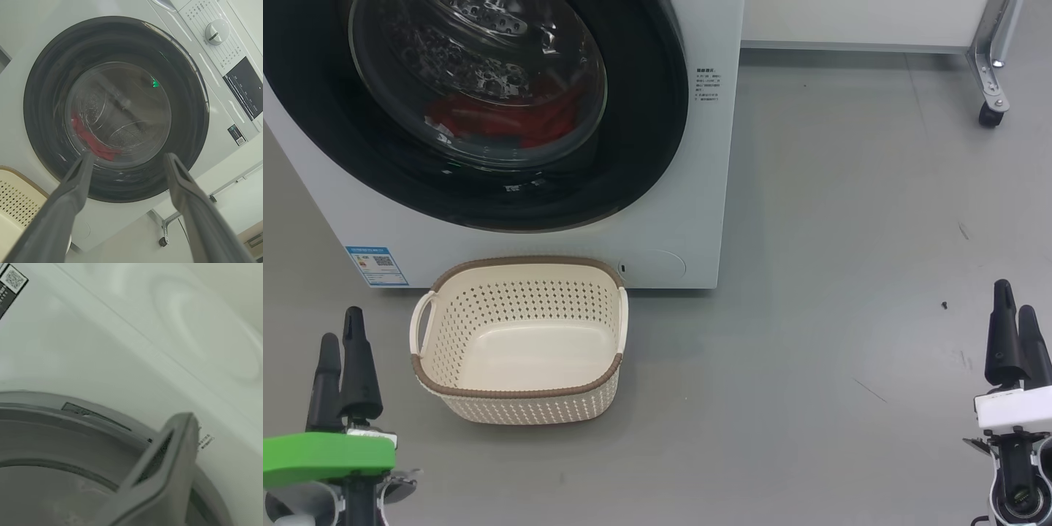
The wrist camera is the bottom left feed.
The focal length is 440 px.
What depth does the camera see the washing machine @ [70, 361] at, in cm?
Approx. 46.0 centimeters.
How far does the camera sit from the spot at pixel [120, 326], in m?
Approx. 0.459 meters.
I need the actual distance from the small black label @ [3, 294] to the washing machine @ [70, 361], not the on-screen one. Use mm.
Approx. 82 millimeters.
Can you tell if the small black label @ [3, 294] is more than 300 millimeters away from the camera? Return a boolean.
True
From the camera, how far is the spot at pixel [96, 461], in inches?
Approx. 19.2 inches.
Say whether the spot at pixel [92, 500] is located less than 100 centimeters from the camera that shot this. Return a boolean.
True
